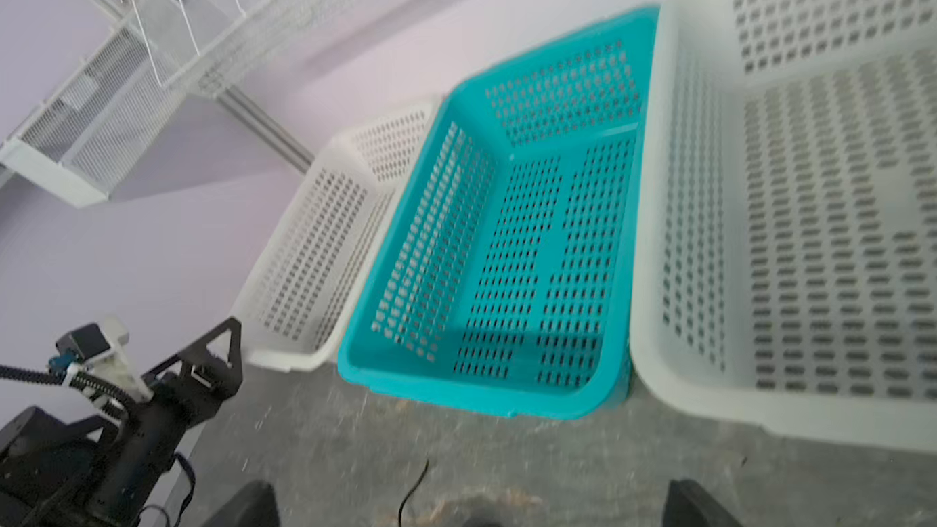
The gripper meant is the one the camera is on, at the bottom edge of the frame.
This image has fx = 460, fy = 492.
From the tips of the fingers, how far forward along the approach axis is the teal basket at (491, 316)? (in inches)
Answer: 12.7 in
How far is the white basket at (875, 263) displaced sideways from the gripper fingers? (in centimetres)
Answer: 26.1 cm to the right
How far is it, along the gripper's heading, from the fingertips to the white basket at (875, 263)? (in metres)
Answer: 0.190 m
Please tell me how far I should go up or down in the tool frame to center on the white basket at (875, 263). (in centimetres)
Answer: 5.2 cm down
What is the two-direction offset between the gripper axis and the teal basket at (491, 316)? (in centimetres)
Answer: 2.7 cm to the right and 18.2 cm down
